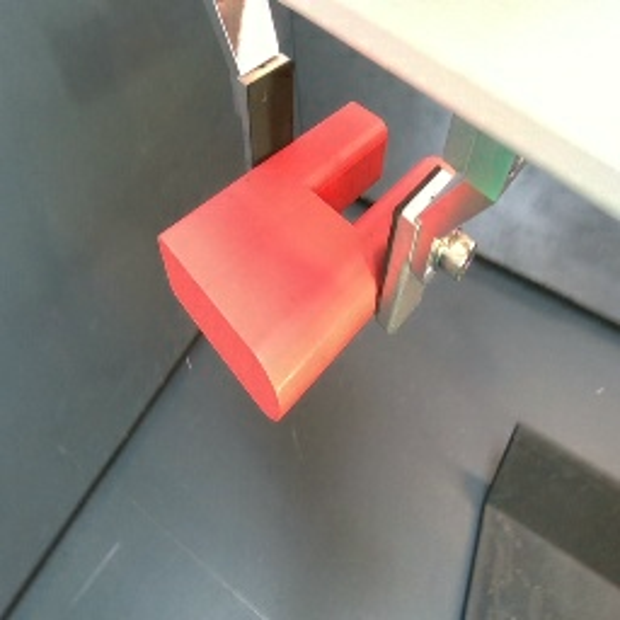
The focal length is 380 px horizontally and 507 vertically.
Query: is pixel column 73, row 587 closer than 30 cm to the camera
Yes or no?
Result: Yes
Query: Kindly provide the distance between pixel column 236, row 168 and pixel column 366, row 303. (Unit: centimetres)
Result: Roughly 19.6 cm
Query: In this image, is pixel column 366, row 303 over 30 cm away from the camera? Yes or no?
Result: No
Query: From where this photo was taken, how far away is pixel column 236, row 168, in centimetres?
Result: Roughly 30.1 cm
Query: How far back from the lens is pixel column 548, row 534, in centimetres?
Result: Roughly 21.3 cm
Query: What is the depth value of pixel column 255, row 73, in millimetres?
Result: Roughly 153 mm
